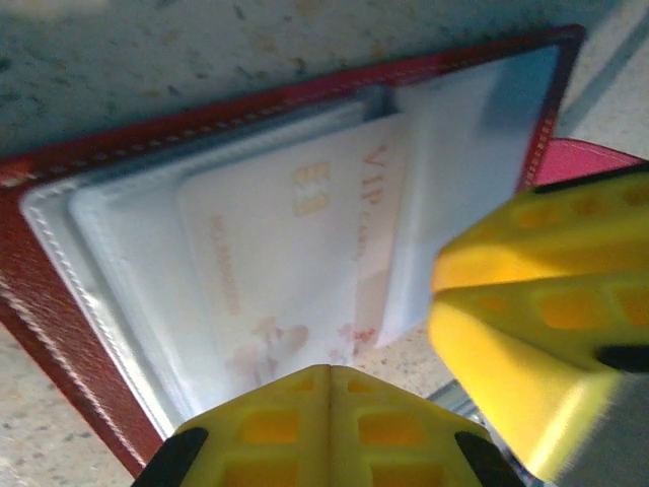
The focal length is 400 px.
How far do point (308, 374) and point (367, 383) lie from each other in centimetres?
1.3

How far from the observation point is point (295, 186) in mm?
83

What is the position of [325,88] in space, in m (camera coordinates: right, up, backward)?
(0.000, 0.032, -0.081)

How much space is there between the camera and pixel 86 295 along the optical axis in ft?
0.24

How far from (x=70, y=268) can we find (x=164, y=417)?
0.171 feet

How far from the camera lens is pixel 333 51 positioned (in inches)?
3.17

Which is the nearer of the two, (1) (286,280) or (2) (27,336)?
(2) (27,336)

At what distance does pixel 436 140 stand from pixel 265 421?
0.08m

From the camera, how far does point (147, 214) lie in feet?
0.22

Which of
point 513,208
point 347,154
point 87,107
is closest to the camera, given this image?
point 87,107

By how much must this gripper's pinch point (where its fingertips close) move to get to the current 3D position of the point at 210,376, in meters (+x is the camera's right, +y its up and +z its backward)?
(-0.030, 0.000, -0.007)

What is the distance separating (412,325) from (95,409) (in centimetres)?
10.9

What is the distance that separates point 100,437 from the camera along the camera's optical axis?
0.10 meters

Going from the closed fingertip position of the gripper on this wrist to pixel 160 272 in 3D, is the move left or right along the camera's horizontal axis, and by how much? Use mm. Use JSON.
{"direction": "left", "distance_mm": 32}

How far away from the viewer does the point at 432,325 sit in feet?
0.31

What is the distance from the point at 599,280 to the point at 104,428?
115mm

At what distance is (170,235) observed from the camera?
2.83 inches

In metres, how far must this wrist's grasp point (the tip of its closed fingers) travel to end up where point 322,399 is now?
0.02

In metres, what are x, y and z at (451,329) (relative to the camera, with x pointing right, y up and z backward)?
(0.029, -0.020, -0.089)

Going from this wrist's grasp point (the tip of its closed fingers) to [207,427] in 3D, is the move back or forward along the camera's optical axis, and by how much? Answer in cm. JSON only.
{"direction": "back", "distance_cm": 2.9}

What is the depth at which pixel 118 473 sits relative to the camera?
0.11 meters

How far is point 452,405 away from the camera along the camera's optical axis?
11.04 inches

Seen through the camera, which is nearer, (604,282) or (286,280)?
(604,282)

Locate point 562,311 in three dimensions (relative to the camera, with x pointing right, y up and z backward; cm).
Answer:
(4.7, -1.4, -7.7)

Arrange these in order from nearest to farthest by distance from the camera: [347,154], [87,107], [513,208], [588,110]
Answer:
[87,107] < [347,154] < [513,208] < [588,110]

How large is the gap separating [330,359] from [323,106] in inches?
3.35

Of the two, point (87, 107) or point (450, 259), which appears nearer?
point (87, 107)
